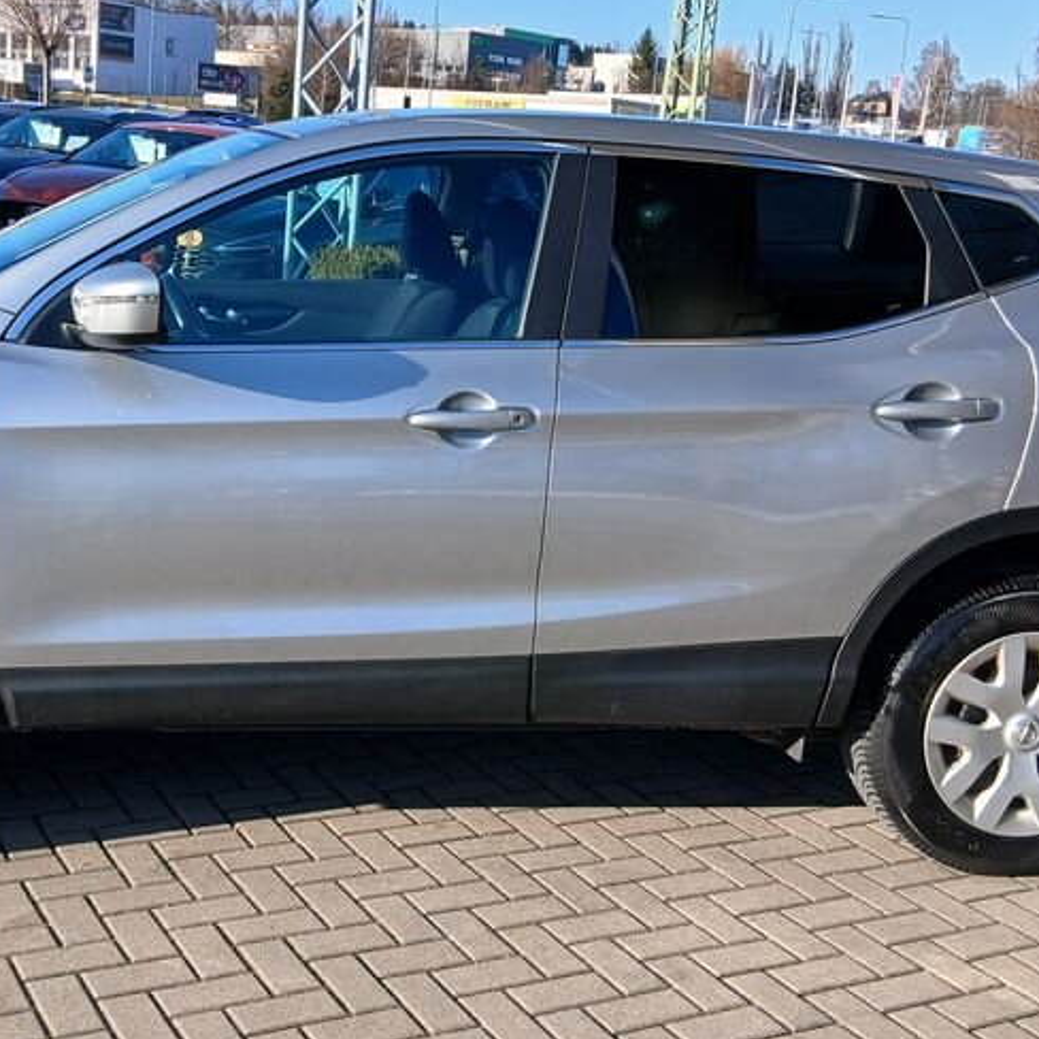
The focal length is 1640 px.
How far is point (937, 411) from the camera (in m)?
3.23
